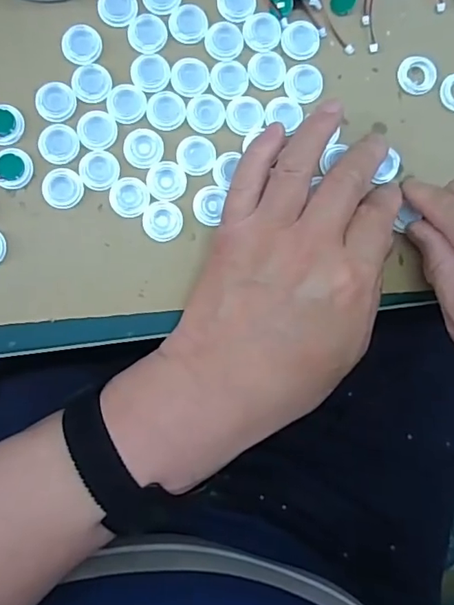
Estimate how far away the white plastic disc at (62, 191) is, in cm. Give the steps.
Edge pixels: (41, 188), (84, 188)
Real size ~ 2.5 cm
Apparent size = 84 - 41 = 43 px
Focal length ~ 520 px
Distance = focal length * real size / apparent size = 520 * 2.5 / 43 = 30.2 cm
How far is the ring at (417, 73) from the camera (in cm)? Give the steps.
Edge pixels: (396, 76), (438, 76)
Real size ~ 2.5 cm
Apparent size = 438 - 396 = 42 px
Distance = focal length * real size / apparent size = 520 * 2.5 / 42 = 31.0 cm
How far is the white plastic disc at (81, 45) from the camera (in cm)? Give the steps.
Edge pixels: (60, 45), (103, 45)
Real size ~ 2.5 cm
Apparent size = 103 - 60 = 43 px
Distance = focal length * real size / apparent size = 520 * 2.5 / 43 = 30.2 cm
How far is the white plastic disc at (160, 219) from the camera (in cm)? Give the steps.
Edge pixels: (141, 221), (183, 221)
Real size ~ 2.4 cm
Apparent size = 183 - 141 = 42 px
Distance = focal length * real size / apparent size = 520 * 2.4 / 42 = 29.7 cm
